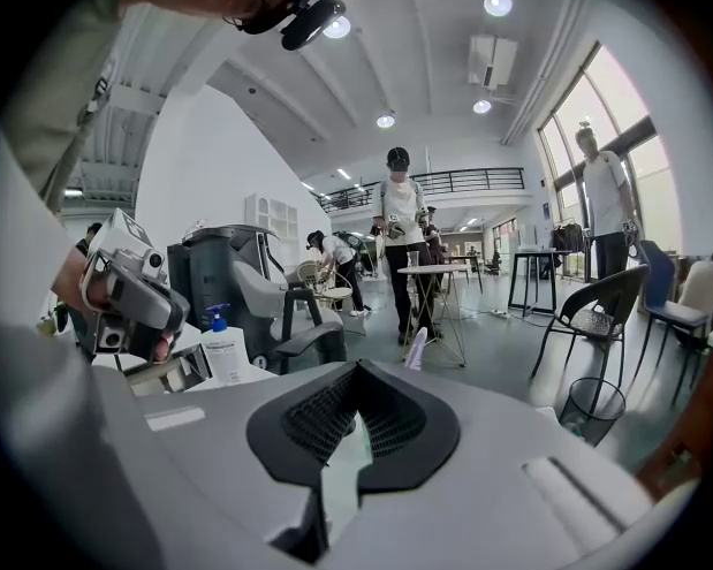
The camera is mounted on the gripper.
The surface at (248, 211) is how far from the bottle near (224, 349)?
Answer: About 2.78 m
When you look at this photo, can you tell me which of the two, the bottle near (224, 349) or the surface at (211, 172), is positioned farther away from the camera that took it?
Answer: The surface at (211, 172)
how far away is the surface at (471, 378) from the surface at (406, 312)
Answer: About 0.74 m
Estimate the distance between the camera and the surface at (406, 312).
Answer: About 1.48 m
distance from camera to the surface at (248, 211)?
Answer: About 2.34 m
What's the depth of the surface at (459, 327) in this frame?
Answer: About 1.61 m
